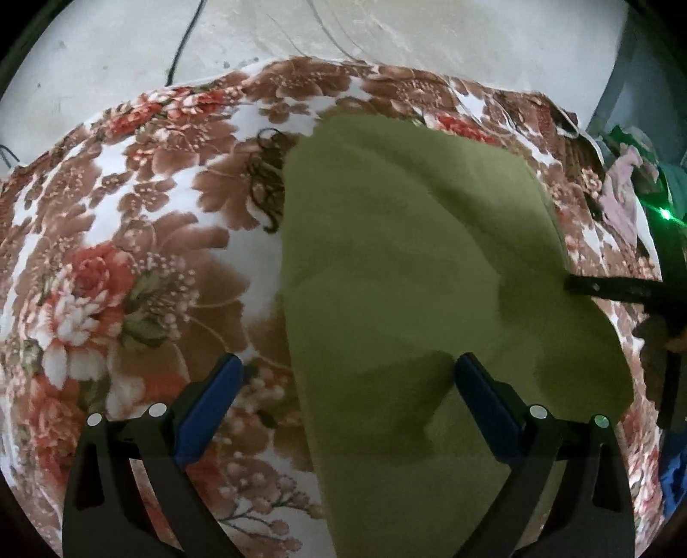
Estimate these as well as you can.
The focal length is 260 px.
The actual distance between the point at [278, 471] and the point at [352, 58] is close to 26.7 inches.
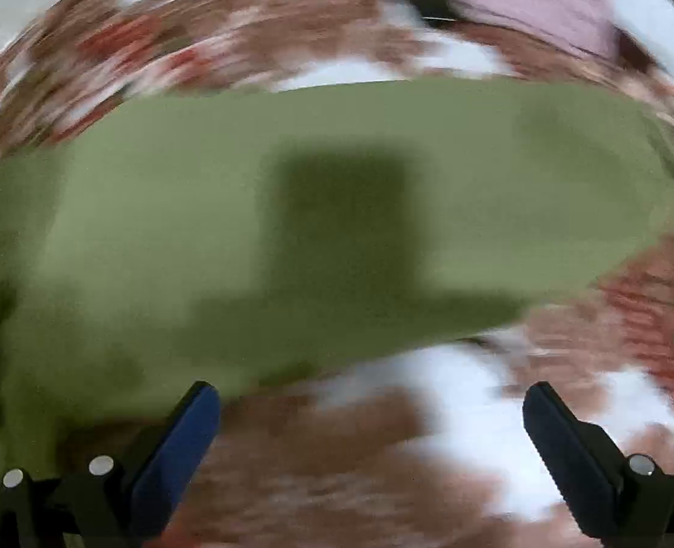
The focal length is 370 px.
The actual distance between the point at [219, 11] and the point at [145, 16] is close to 4.6 inches.
